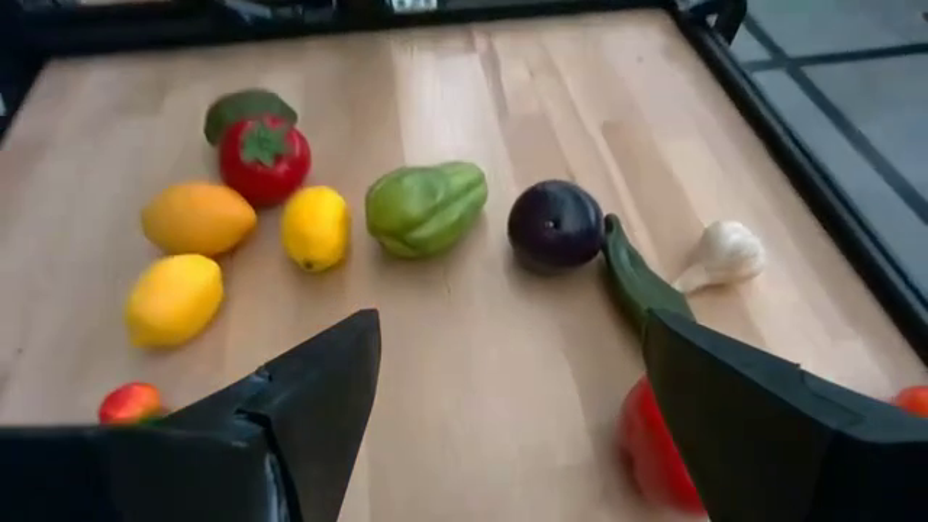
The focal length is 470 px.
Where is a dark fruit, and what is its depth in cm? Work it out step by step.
Pixel: (556, 215)
Edge pixels: (510, 234), (602, 216)
Size in pixels = √((602 − 510)² + (234 − 216)²) = 94 px
Real size ≈ 6.6 cm
Distance = focal length × real size / size in pixels = 470 × 6.6 / 94 = 33.0 cm
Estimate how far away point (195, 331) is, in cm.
31.9
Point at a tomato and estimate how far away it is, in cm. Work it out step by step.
Pixel: (263, 145)
Edge pixels: (233, 188), (294, 127)
Size in pixels = √((294 − 233)² + (188 − 127)²) = 86 px
Real size ≈ 6.7 cm
Distance = focal length × real size / size in pixels = 470 × 6.7 / 86 = 36.6 cm
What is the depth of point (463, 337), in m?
0.332
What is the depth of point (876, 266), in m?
0.349
